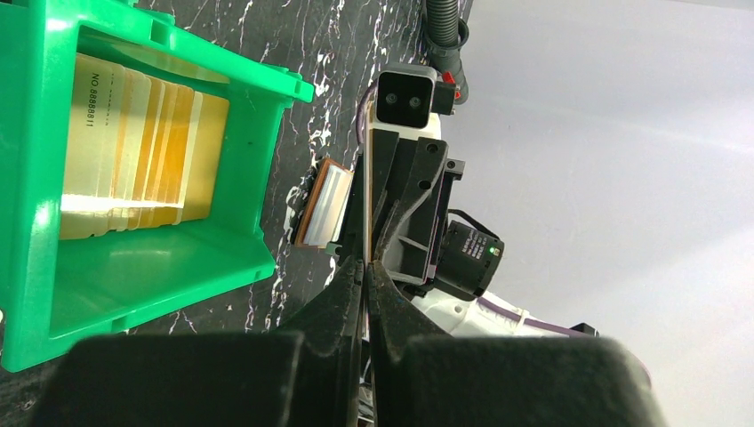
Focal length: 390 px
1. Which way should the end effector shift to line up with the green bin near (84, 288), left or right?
left
